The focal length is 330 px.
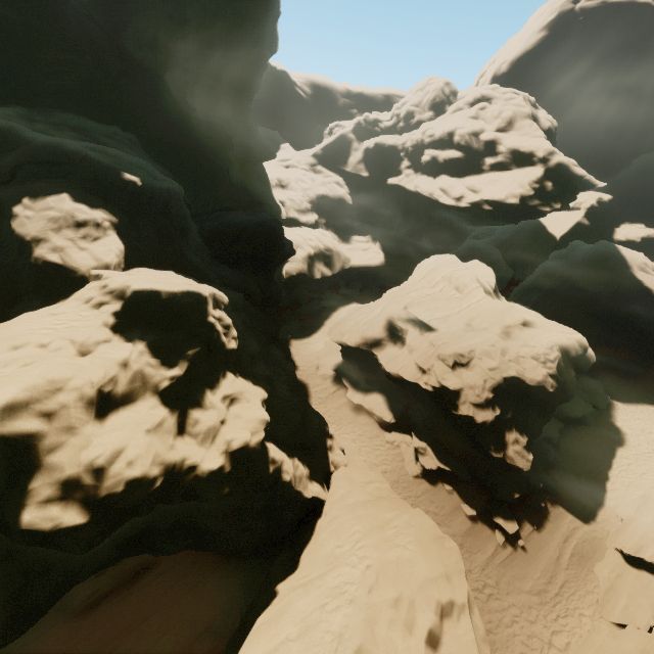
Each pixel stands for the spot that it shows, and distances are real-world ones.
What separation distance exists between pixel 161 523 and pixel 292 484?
450 cm

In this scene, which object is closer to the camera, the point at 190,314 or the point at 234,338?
the point at 190,314

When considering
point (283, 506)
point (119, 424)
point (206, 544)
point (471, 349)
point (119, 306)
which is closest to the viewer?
point (119, 424)

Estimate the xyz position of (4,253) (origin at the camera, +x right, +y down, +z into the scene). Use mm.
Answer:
(-11924, -2702, 12094)

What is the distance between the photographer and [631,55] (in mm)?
59312

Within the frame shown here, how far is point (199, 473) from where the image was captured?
910 cm

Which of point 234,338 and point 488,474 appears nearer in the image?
point 234,338

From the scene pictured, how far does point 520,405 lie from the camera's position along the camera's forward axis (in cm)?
1919

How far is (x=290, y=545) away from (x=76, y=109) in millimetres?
27007

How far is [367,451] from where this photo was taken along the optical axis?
1909 cm

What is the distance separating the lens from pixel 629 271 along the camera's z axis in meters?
33.8

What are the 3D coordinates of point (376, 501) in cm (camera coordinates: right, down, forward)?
(199, 700, 1313)

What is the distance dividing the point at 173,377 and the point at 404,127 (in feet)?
178

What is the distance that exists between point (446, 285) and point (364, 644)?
900 inches

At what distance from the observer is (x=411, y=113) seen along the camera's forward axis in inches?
1949

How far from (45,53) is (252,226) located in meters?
14.9

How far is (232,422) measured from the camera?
10.4 metres

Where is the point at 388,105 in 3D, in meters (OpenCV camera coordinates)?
(14.97, -53.58, 79.19)

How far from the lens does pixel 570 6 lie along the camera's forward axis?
6519cm

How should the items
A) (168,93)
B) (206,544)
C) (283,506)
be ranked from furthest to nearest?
(168,93)
(206,544)
(283,506)

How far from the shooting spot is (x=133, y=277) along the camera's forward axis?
10.9 metres

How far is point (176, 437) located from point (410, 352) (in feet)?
53.0

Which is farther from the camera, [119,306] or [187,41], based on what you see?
[187,41]
